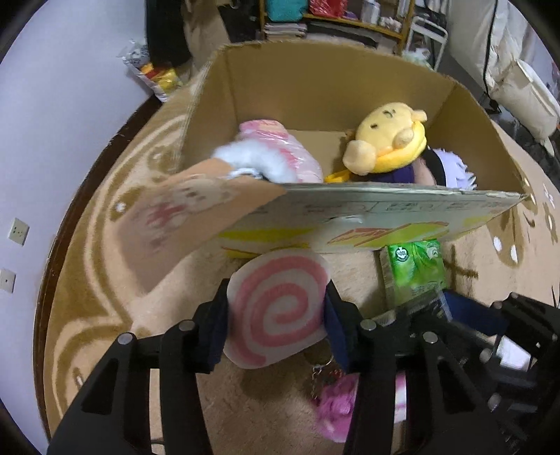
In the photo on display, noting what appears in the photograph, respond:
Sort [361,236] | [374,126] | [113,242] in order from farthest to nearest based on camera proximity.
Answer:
[113,242]
[374,126]
[361,236]

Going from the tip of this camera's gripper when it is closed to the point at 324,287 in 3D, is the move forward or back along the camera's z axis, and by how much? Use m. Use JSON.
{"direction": "back", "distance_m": 0.025}

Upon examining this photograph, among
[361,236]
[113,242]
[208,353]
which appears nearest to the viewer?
[208,353]

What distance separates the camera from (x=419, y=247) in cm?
14.8

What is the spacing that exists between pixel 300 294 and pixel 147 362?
0.253 ft

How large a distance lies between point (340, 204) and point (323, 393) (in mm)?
117

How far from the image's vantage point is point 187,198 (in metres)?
0.06

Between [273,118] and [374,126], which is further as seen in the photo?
[273,118]

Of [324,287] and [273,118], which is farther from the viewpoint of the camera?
[273,118]

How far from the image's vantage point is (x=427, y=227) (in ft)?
0.40

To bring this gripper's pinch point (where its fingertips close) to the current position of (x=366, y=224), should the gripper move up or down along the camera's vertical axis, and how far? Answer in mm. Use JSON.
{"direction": "up", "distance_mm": 37}

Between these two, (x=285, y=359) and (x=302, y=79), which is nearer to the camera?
(x=285, y=359)

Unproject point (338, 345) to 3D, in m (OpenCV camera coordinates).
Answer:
(0.026, 0.049, 0.079)

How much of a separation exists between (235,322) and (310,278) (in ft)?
0.14

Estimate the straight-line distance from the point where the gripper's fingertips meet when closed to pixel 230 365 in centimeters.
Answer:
7.6

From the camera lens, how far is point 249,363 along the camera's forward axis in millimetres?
93

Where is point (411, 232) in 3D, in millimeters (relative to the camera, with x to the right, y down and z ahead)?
(94, 3, 130)

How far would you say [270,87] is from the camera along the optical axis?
0.544 ft

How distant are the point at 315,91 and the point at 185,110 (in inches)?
7.97

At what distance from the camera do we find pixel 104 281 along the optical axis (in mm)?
166

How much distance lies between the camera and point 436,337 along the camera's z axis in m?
0.06

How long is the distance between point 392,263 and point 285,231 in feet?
0.32

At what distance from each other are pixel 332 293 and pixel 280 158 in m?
0.09

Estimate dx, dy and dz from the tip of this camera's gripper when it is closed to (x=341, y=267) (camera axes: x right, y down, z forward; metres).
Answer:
(0.053, -0.002, 0.040)

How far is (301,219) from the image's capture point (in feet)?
0.32

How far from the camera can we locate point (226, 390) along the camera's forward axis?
0.413ft

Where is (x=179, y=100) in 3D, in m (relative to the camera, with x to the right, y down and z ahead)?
(-0.165, -0.216, 0.290)
